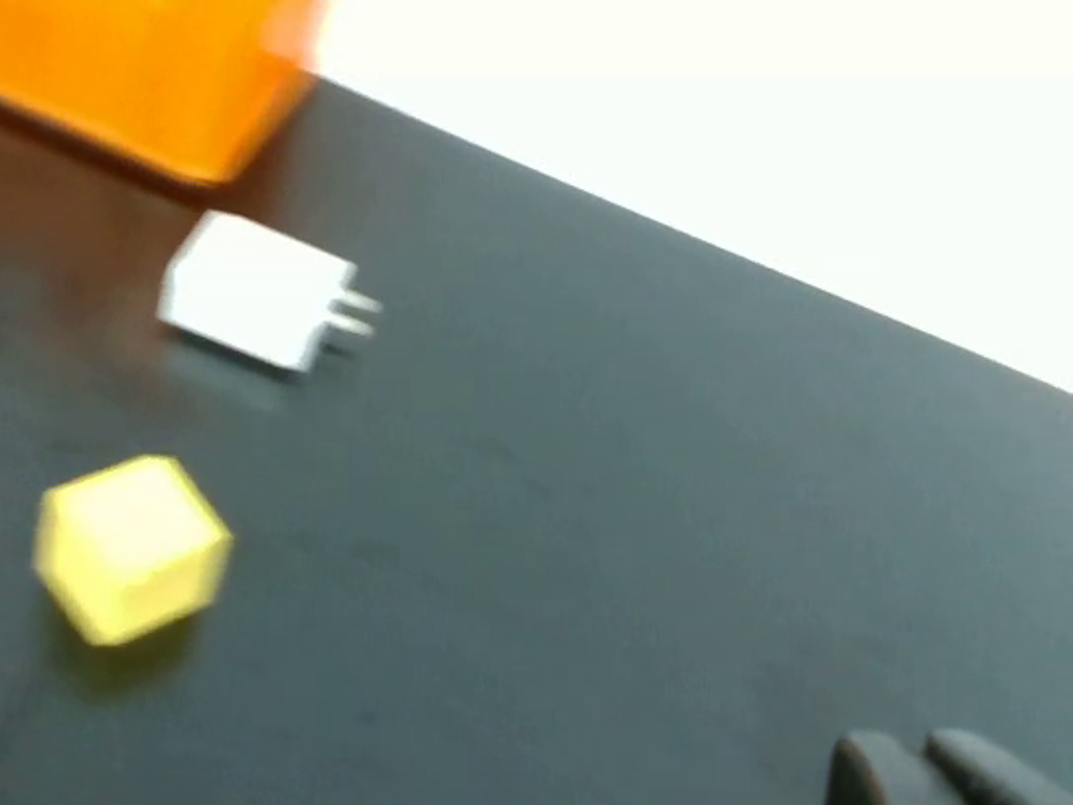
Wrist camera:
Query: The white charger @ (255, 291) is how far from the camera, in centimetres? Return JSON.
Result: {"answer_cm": 44.6}
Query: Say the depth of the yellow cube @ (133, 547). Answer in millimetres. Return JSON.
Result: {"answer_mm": 344}
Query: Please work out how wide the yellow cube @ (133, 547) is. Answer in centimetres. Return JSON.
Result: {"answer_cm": 5.9}
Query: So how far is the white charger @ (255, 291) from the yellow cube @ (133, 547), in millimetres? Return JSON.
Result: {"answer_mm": 139}
